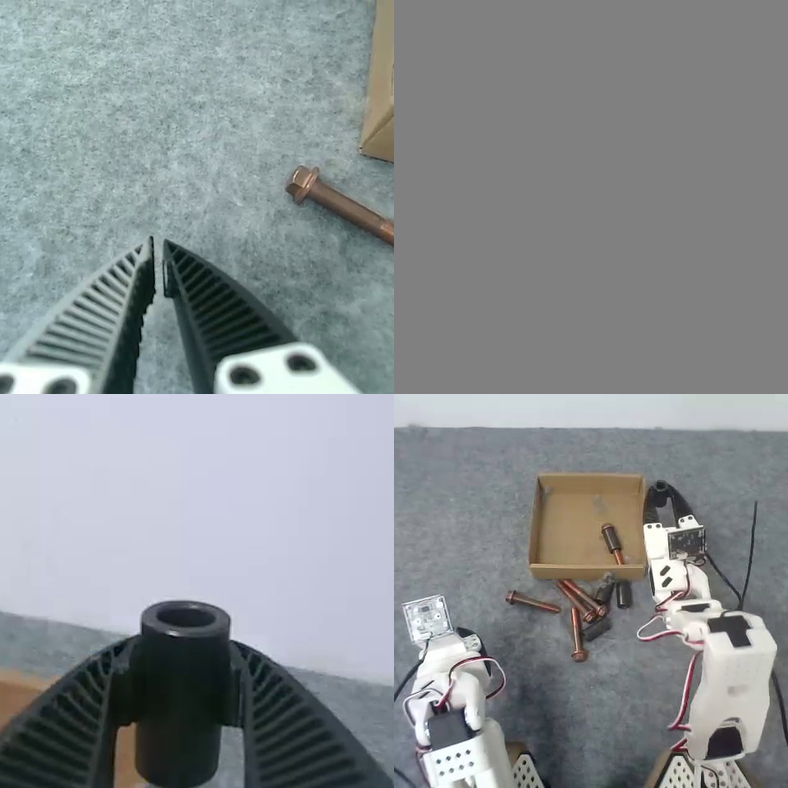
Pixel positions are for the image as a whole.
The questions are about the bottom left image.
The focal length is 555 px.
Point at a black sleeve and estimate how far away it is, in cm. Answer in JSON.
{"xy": [180, 686], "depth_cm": 11.2}
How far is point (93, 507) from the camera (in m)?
0.329
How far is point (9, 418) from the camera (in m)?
0.322
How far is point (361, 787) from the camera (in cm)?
8.1
